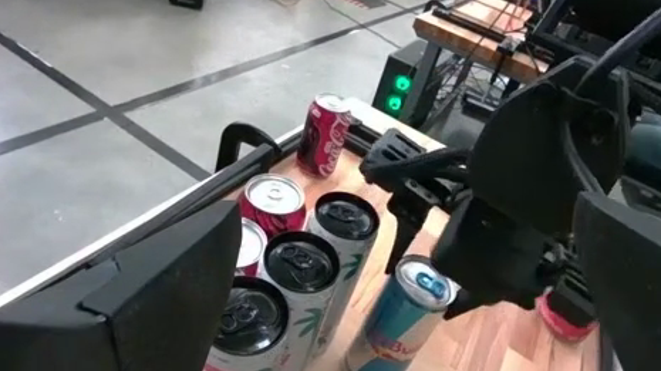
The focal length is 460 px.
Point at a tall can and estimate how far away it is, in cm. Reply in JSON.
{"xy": [417, 294], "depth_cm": 34.6}
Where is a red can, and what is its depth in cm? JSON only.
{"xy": [323, 140], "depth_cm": 69.5}
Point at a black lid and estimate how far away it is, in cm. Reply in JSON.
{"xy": [256, 313], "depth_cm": 27.5}
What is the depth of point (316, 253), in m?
0.33
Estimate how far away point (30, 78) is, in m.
2.24
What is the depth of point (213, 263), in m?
0.09
